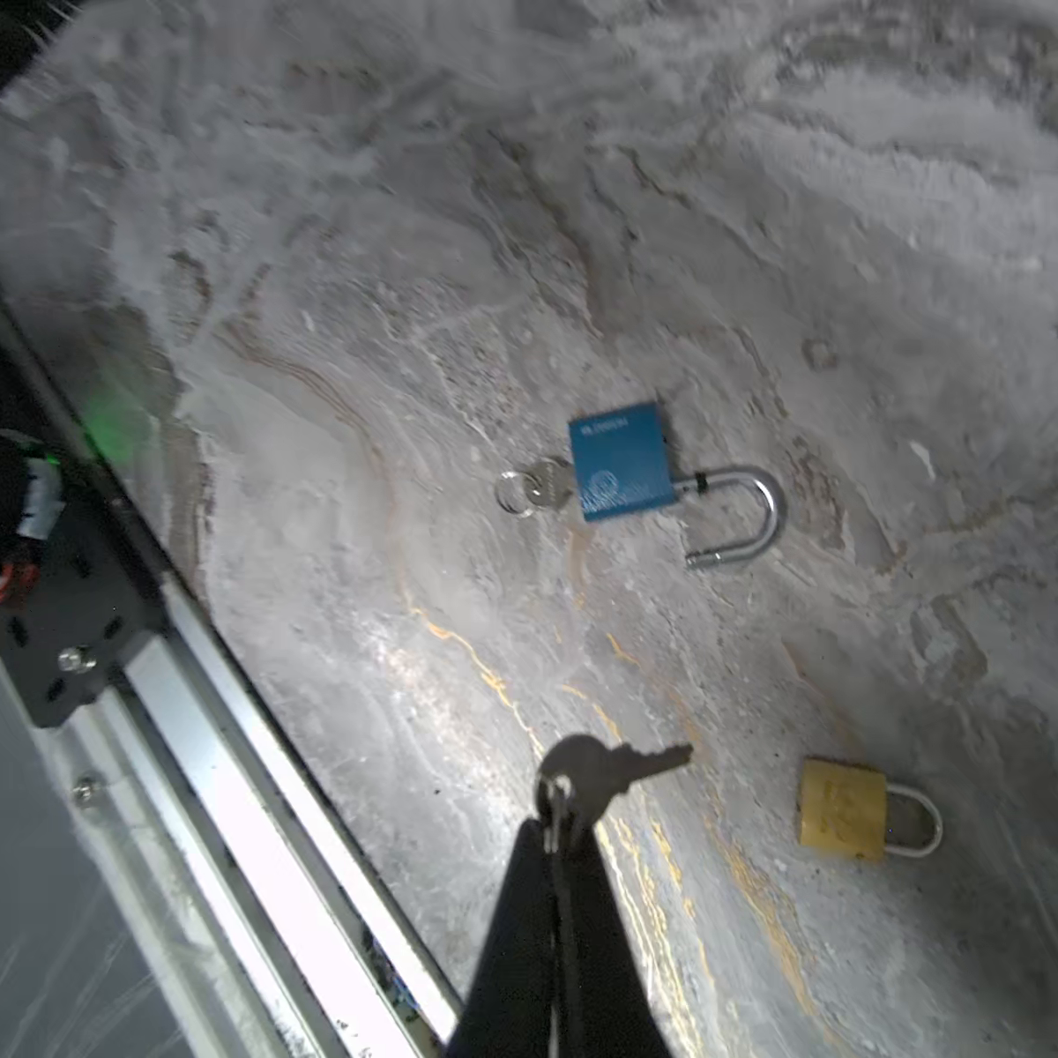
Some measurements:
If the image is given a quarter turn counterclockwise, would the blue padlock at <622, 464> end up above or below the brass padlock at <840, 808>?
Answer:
below
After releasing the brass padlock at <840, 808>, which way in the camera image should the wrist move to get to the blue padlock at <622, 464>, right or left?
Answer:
left
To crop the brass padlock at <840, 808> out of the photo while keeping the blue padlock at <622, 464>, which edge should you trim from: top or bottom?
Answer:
bottom
